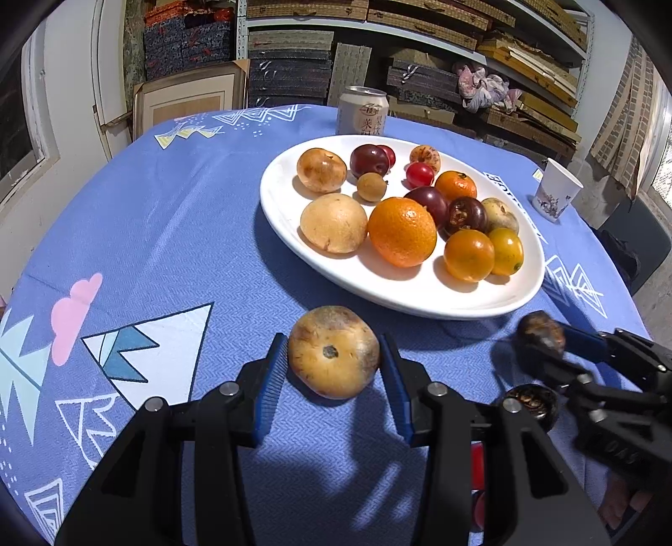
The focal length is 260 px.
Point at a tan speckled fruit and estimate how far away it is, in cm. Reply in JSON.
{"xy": [334, 349], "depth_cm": 10.6}
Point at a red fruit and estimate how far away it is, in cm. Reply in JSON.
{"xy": [418, 173], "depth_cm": 24.1}
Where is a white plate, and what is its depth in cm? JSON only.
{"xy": [423, 290], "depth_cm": 16.5}
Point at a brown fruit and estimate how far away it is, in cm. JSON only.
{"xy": [320, 169], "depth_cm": 20.1}
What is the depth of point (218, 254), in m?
0.178
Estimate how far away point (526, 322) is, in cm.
12.2
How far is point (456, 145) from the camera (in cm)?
39.9
